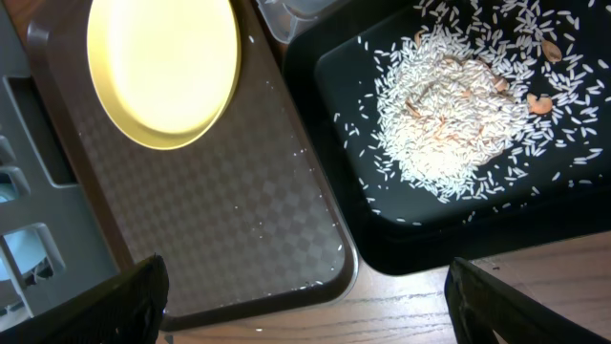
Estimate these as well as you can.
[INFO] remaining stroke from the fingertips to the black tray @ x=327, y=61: 19.5 cm.
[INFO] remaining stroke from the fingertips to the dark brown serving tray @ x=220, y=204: 20.3 cm.
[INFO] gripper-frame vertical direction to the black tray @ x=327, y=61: Up.
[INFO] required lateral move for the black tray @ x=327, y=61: Right.
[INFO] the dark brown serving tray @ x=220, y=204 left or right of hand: Left.
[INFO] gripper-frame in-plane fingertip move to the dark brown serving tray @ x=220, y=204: 8.6 cm left, then 9.2 cm down.
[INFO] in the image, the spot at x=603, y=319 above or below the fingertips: Below.
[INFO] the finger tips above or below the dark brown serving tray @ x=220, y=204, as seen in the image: Below.
